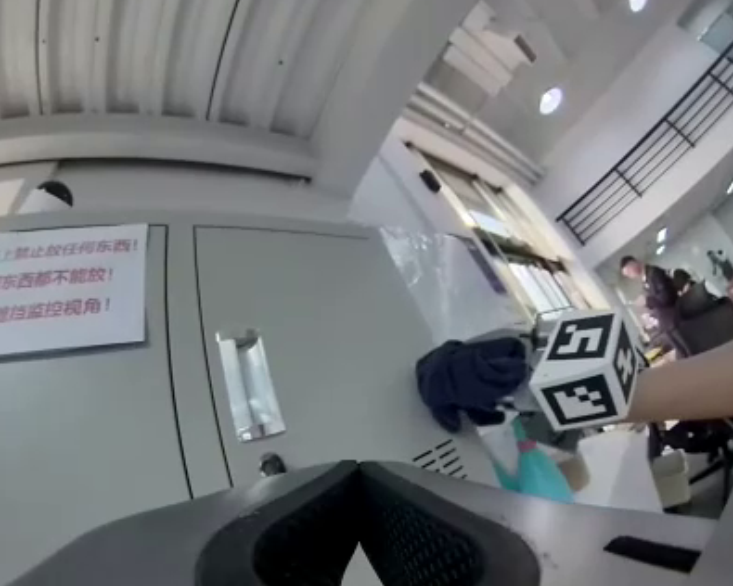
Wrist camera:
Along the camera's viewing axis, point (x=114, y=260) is twenty-three centimetres out.
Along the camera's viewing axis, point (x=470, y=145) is four hundred twenty-seven centimetres out.
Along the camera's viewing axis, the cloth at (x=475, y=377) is twenty-four centimetres out.
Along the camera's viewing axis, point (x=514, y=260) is three hundred nine centimetres out.
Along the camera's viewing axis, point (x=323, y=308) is thirty-three centimetres out.
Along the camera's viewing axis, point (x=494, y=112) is four hundred ten centimetres out.
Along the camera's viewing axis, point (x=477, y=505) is six centimetres out.
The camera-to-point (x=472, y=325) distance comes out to sixty-two centimetres.
